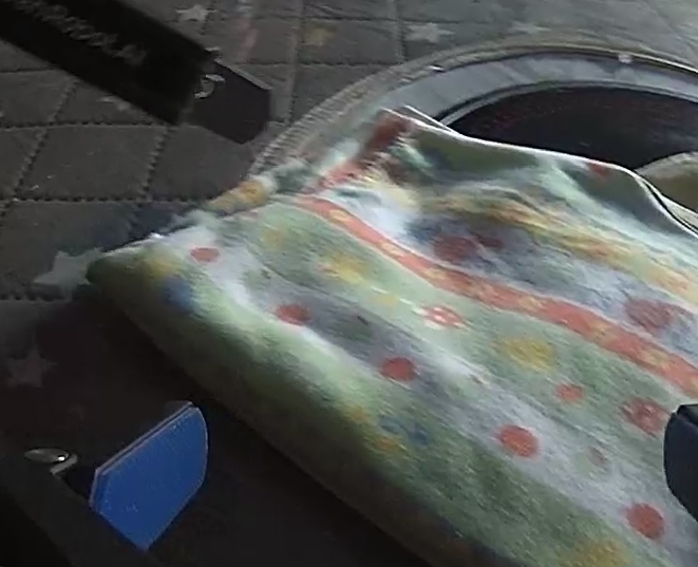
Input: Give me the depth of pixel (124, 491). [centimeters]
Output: approximately 10.7 centimeters
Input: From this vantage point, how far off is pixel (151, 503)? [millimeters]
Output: approximately 115 millimeters
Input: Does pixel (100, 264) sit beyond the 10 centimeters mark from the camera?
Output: yes
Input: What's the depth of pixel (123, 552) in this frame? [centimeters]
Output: approximately 7.3 centimeters
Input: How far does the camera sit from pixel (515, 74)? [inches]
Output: approximately 15.1 inches
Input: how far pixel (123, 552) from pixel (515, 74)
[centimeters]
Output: approximately 35.5 centimeters
